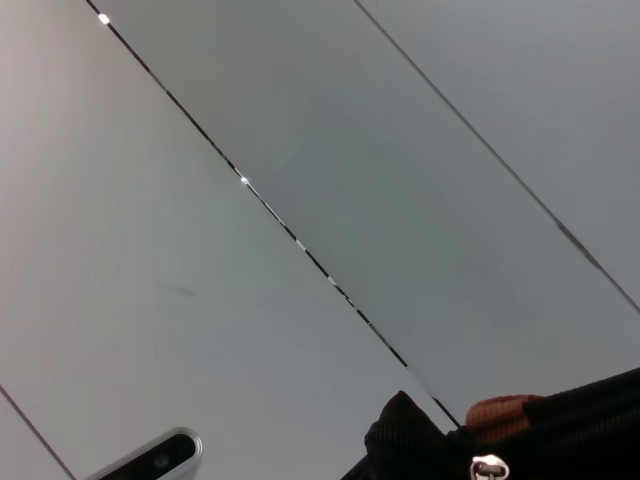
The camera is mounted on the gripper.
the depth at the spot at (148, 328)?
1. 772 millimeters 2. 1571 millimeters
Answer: 1
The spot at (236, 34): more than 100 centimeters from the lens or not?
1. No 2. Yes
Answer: 1
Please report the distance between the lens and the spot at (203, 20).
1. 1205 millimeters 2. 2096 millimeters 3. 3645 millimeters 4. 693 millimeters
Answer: 4
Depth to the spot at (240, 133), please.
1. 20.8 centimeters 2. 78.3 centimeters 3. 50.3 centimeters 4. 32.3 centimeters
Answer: 2
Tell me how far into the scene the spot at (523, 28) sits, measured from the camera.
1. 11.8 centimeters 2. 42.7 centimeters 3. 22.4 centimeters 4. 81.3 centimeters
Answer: 2
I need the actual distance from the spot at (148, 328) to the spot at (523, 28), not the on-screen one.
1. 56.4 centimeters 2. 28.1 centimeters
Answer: 1
